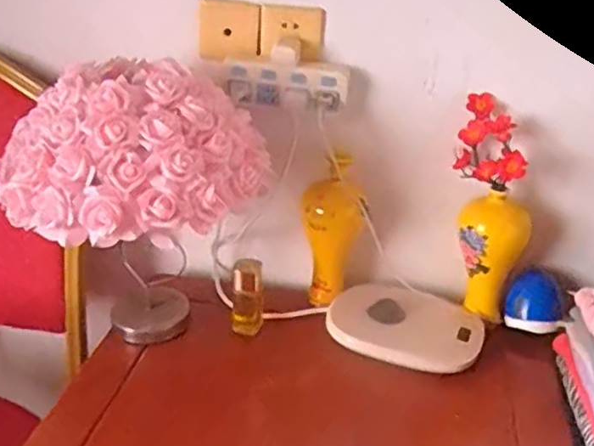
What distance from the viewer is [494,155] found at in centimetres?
90.7

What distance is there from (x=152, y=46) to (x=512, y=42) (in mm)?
650

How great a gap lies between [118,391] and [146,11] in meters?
0.673

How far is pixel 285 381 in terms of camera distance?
90.6 centimetres

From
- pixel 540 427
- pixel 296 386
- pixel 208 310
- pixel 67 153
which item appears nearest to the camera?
pixel 67 153

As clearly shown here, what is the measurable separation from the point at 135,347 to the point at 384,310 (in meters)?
0.366

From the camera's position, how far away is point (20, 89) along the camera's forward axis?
1083mm

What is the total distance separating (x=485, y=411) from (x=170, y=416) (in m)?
0.408

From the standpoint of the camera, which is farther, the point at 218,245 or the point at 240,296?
the point at 218,245

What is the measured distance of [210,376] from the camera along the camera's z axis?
0.896 meters

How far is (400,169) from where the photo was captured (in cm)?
99.8

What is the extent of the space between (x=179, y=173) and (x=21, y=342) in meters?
0.627

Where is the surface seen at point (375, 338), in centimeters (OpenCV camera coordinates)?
(11.4, 16.8, 94.5)

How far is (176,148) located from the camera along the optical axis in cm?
74.1

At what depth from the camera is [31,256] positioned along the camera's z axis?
1.418 m

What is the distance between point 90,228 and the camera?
2.373ft

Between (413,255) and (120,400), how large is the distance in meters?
0.498

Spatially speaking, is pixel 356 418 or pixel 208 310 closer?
pixel 356 418

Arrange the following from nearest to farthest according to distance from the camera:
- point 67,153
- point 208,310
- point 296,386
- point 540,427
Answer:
1. point 67,153
2. point 540,427
3. point 296,386
4. point 208,310

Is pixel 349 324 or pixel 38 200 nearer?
pixel 38 200

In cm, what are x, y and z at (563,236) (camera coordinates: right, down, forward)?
(39.5, 2.0, 96.3)

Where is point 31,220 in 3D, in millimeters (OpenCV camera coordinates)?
(-308, -3, 753)

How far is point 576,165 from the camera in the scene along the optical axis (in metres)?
0.930
